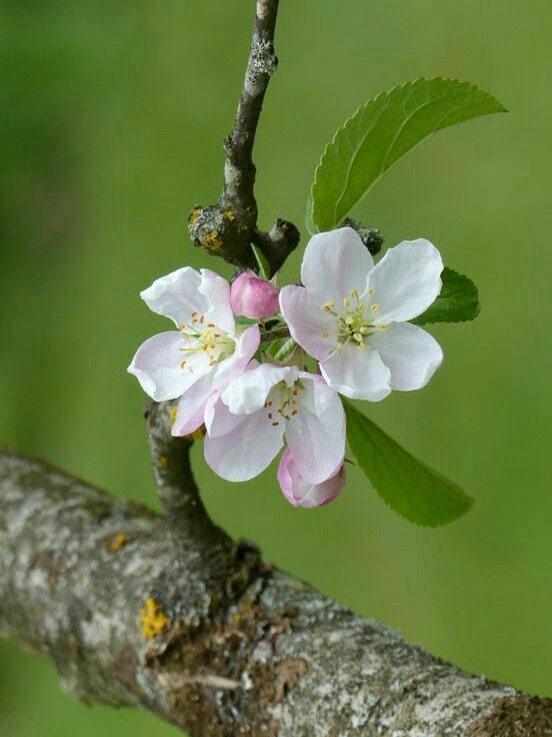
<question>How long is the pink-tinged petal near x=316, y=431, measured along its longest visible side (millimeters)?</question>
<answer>around 27 millimeters</answer>
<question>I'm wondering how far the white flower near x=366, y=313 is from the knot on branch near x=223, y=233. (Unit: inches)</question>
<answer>around 1.9 inches</answer>
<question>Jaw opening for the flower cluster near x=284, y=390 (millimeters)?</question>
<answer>around 78 millimeters</answer>
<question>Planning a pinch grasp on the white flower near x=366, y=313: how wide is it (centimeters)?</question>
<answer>around 4.3 centimeters</answer>
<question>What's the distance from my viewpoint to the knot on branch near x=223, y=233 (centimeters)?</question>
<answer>around 38.4 centimeters</answer>
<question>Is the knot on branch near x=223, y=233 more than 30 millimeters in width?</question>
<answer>no</answer>
